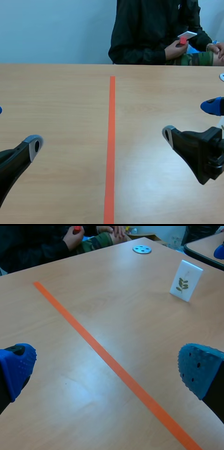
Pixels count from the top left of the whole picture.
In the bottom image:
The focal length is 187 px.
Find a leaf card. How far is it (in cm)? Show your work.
Position in the image: (185, 280)
Endpoints: (177, 297), (193, 264)
Span in the image = sqrt((193 - 177)**2 + (297 - 264)**2) = 37 px
Physical span ~ 9.3 cm
Distance from the camera = focal length * physical span / span in the image = 187 * 9.3 / 37 = 47.0 cm
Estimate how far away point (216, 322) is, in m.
0.459
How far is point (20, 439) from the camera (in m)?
0.273
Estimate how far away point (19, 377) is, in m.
0.095
